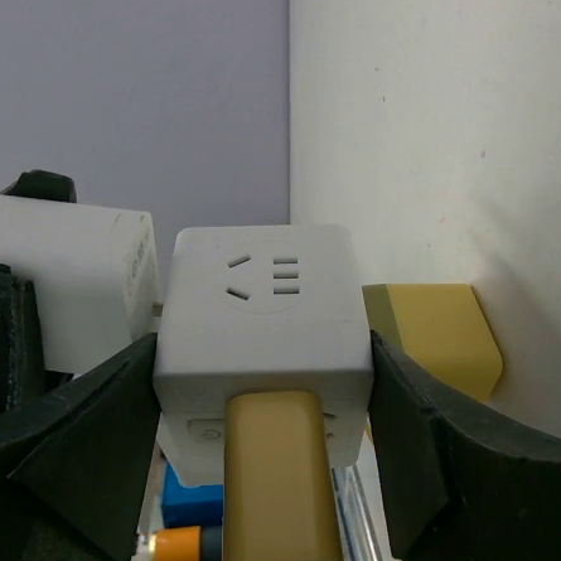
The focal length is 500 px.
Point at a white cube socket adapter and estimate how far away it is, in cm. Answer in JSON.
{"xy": [264, 314], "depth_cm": 13.5}
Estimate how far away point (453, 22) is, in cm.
18.0
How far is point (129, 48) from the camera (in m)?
0.70
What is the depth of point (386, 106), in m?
0.26
